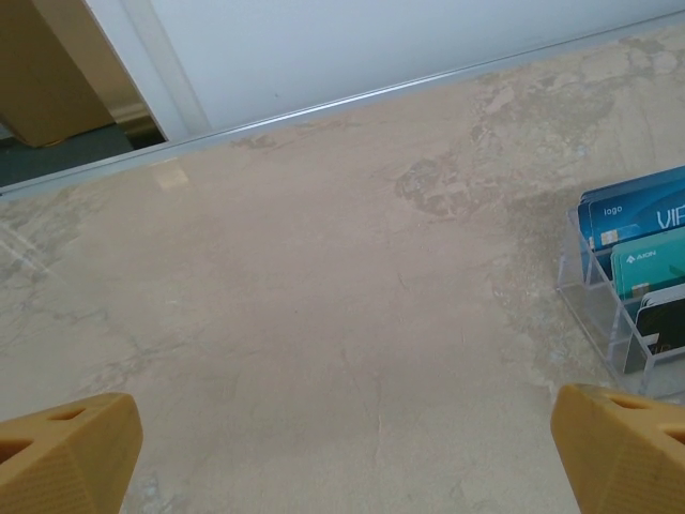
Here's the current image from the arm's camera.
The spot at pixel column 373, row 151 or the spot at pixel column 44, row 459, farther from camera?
The spot at pixel column 373, row 151
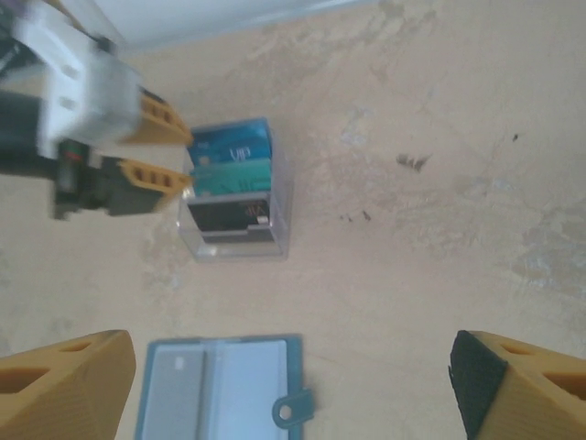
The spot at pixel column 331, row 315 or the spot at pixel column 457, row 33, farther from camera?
The spot at pixel column 457, row 33
